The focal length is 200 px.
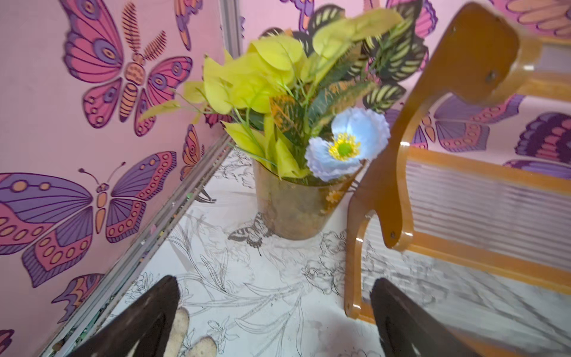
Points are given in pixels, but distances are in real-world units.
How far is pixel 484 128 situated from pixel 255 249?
0.530m

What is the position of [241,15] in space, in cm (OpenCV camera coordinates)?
(-7.6, -33.5, 44.8)

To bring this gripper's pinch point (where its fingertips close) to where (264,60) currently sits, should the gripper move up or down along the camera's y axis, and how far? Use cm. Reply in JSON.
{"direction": "up", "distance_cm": 14.6}

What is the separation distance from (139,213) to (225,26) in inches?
16.43

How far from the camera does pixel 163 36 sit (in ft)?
1.087

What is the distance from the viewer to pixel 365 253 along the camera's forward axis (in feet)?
1.133

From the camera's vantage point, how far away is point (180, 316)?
0.281 m

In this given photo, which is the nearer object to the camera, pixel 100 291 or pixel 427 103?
pixel 427 103

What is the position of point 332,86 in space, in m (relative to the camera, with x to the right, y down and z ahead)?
(0.067, -0.099, 0.237)

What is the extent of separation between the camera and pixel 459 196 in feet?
1.408

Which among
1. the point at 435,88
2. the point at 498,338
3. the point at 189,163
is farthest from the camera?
the point at 189,163

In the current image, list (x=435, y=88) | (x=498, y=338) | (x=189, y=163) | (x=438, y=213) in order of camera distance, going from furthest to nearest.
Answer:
(x=189, y=163) > (x=438, y=213) > (x=498, y=338) > (x=435, y=88)

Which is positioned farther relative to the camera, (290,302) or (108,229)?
(108,229)

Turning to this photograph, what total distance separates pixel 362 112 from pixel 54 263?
42.6 centimetres

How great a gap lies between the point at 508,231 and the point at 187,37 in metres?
0.703

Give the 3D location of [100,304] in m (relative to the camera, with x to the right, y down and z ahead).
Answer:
(-0.264, 0.183, 0.299)

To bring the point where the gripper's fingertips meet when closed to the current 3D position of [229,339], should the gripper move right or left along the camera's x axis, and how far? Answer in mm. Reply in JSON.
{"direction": "left", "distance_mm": 63}

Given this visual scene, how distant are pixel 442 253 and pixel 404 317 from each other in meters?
0.159

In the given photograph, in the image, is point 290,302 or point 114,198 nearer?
point 290,302

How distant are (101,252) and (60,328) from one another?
0.107 meters

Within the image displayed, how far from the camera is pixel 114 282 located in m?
0.321

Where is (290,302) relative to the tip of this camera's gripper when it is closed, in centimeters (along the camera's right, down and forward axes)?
(2.2, 12.8, 20.3)

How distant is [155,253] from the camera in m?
0.334

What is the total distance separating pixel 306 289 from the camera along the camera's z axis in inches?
12.18

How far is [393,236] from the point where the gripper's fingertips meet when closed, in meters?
0.158

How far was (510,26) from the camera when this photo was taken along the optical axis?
12.0 cm

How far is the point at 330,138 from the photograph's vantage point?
0.181 m
